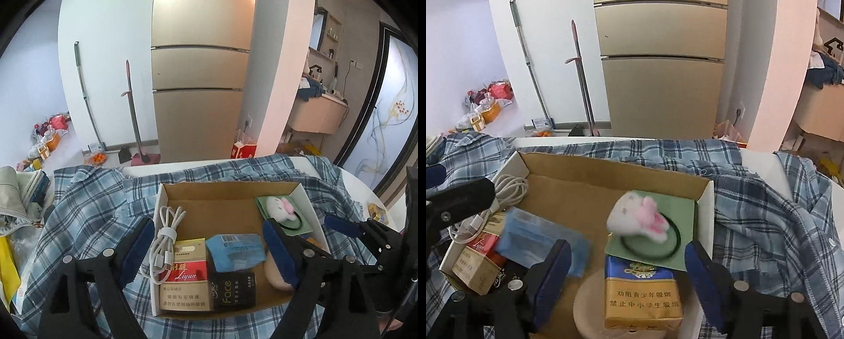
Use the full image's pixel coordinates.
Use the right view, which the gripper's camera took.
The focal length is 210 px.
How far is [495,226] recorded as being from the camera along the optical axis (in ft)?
0.56

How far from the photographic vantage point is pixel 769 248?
0.563 feet

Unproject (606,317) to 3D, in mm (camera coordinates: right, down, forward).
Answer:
(-17, 92, 108)

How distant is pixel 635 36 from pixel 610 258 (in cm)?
83.7

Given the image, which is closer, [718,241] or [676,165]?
[718,241]

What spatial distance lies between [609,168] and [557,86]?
147.1 centimetres

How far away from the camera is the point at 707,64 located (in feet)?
2.49

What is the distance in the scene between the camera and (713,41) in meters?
0.69

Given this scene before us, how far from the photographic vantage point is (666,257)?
15.4 centimetres

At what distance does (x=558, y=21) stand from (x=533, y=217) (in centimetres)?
142.8

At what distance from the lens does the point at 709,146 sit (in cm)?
30.4

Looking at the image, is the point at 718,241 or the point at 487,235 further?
the point at 718,241

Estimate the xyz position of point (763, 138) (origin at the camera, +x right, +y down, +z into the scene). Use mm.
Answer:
(748, -194, 1059)

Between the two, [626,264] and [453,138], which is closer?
[626,264]

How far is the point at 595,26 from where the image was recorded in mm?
1106

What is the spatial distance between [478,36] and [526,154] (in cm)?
315.2

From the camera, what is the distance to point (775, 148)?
1.09 meters
